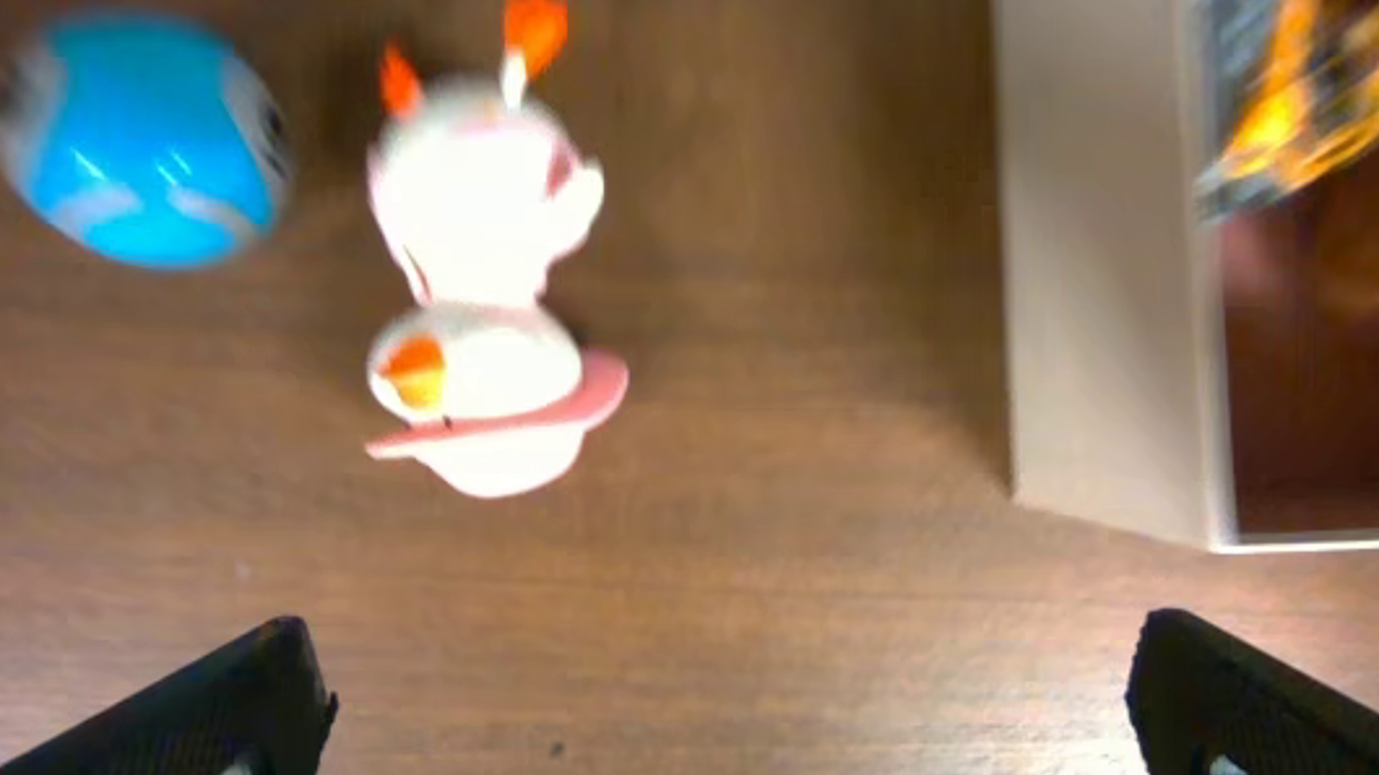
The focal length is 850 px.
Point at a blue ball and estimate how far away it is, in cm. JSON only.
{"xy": [136, 123], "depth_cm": 18.7}
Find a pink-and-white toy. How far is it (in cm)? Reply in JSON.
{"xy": [487, 191], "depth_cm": 20.7}
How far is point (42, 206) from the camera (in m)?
0.193
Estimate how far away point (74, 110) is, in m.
0.183
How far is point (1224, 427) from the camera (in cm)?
28.3
